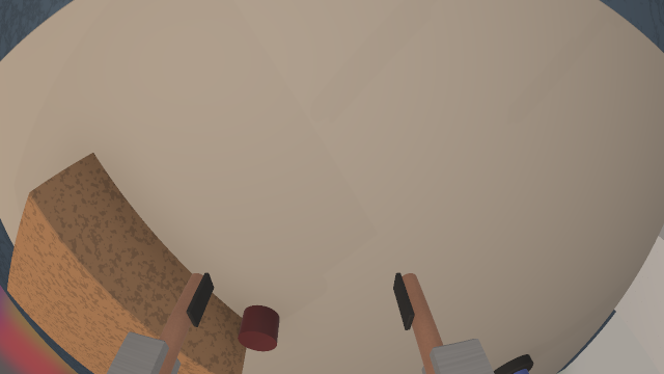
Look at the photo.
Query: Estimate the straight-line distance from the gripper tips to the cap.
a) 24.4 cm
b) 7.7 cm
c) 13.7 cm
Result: b
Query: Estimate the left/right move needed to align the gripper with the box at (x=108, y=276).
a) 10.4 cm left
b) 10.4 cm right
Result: a
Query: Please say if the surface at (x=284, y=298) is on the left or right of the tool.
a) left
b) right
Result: a
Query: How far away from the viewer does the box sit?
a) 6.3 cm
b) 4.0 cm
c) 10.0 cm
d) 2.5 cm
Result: c
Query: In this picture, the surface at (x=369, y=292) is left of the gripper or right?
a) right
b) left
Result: a
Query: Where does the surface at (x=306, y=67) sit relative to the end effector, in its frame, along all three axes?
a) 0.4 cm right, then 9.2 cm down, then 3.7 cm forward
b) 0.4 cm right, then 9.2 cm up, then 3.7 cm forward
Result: b
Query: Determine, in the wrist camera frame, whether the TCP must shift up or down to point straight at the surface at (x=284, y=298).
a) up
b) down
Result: b
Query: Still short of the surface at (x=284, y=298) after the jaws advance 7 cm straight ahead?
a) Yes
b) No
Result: b
